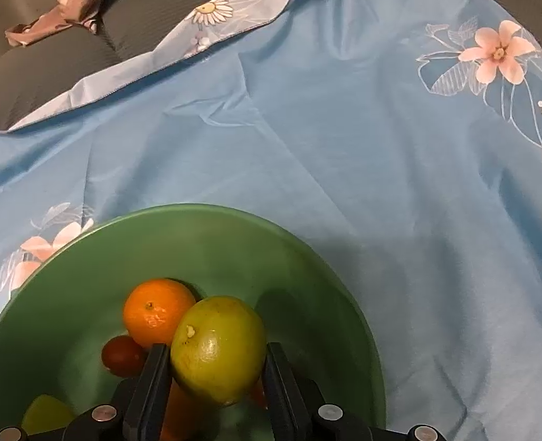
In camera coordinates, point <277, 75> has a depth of 40 cm.
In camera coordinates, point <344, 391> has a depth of 12 cm.
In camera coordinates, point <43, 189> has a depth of 36 cm.
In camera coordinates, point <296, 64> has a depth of 41 cm.
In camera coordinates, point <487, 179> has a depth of 25 cm.
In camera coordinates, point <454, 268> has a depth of 19 cm.
